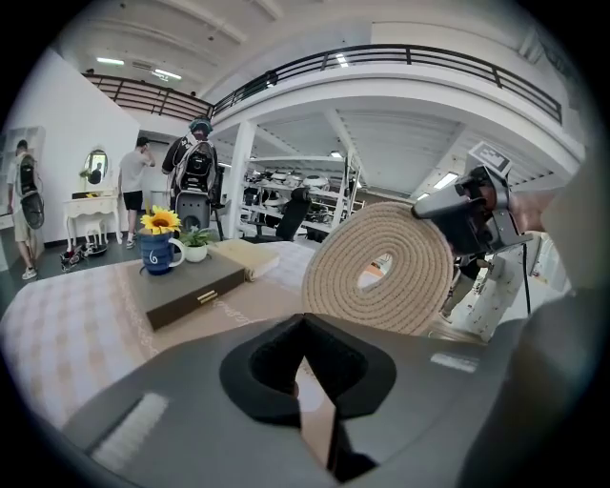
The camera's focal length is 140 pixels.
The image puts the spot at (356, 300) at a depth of 0.2 meters.
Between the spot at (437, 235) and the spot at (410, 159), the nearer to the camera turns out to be the spot at (437, 235).
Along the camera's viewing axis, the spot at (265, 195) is 2.8 meters out.
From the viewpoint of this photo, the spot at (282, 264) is 0.5 meters away.
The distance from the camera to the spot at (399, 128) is 1.7 meters.
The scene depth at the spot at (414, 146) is 2.0 meters.
